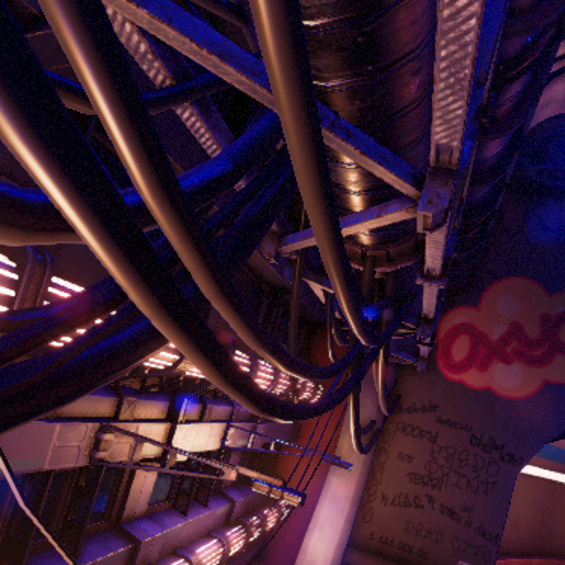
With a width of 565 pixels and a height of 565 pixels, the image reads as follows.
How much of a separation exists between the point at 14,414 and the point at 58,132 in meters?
0.94

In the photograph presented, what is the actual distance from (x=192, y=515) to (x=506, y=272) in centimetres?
1248

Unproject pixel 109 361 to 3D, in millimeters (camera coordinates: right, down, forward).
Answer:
(-665, 317, 1851)

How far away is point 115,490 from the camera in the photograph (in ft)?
28.5

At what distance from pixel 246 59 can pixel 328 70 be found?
55 cm

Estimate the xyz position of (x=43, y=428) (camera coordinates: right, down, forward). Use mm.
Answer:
(-3010, 1864, 5939)

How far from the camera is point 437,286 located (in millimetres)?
5955

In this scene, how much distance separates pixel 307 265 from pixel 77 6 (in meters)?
6.23

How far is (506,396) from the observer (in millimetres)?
15078

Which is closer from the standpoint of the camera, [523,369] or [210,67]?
[210,67]

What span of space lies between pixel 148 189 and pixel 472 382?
52.1ft

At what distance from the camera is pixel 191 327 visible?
60.6 inches

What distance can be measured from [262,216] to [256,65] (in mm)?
808

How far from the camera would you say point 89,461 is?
22.5ft

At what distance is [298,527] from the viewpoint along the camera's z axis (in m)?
17.4

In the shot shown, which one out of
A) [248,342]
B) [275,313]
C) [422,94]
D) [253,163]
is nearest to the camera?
[248,342]

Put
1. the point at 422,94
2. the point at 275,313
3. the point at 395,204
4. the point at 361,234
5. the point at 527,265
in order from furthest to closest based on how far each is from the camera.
the point at 527,265, the point at 275,313, the point at 361,234, the point at 395,204, the point at 422,94

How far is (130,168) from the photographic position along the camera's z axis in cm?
148

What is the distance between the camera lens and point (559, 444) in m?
33.7

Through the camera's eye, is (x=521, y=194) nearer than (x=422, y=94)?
No

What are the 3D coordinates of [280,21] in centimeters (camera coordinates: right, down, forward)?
(0, -67, 139)

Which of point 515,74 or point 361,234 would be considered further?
point 515,74

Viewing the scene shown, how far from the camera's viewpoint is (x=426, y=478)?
589 inches
